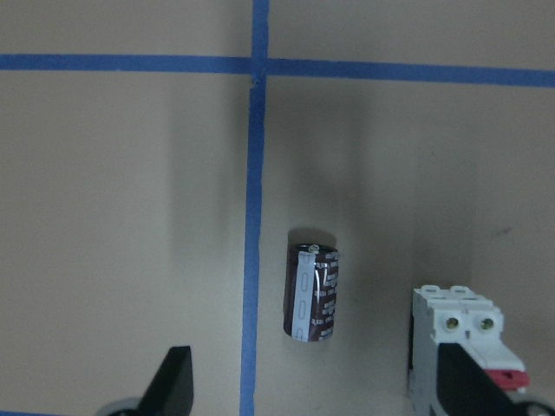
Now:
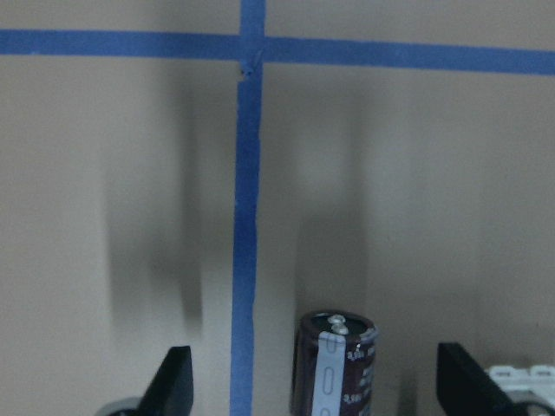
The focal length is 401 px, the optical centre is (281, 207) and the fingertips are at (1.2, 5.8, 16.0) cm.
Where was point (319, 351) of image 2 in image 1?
[298, 262]
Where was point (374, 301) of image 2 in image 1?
[341, 239]
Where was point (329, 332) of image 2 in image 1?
[305, 251]
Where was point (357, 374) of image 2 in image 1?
[323, 278]
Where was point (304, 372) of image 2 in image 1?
[291, 280]
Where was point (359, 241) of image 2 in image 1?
[331, 197]
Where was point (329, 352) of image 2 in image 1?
[305, 263]
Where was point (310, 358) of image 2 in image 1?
[294, 268]
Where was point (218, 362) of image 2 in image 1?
[235, 278]
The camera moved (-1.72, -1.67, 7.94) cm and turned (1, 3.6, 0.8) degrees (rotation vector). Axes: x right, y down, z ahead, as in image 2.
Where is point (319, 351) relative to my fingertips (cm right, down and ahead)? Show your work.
Same point in image 1: (298, 262)
Lens distortion: small
Without the rotation = (298, 262) rotated by (-1, -3.6, -0.8) degrees = (274, 269)
Shift in y = 269 - 351 = -82 px
Pixels from centre = 269 - 207 = 62 px
Depth = (focal length * move down - pixels from centre * move ahead) / shift = (401 * (-1.67) - 62 * 7.94) / (-82) = (-669.67 - 492.28) / (-82) = -1161.95 / (-82) = 14.2 cm
Right of the camera = (x - centre x) * depth / focal length = (319 - 281) * 14.2 / 401 = 1.3 cm
Down from the camera = (y - centre y) * depth / focal length = (351 - 207) * 14.2 / 401 = 5.1 cm
Offset = (right, down, depth) - fingertips = (1.3, 5.1, 14.2) - (1.2, 5.8, 16.0) = (0.1, -0.7, -1.8) cm
Between the fingers? yes
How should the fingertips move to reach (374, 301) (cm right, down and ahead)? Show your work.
Same point in image 1: (341, 239)
Lens distortion: small
Without the rotation = (341, 239) rotated by (-1, -3.6, -0.8) degrees = (316, 245)
Shift in x = 316 - 374 = -58 px
Pixels from centre = 316 - 281 = 35 px
Depth = (focal length * move right - pixels from centre * move ahead) / shift = (401 * (-1.72) - 35 * 7.94) / (-58) = (-689.72 - 277.9) / (-58) = -967.62 / (-58) = 16.7 cm
Right of the camera = (x - centre x) * depth / focal length = (374 - 281) * 16.7 / 401 = 3.9 cm
Down from the camera = (y - centre y) * depth / focal length = (301 - 207) * 16.7 / 401 = 3.9 cm
Offset = (right, down, depth) - fingertips = (3.9, 3.9, 16.7) - (1.2, 5.8, 16.0) = (2.7, -1.9, 0.7) cm
Between the fingers? no
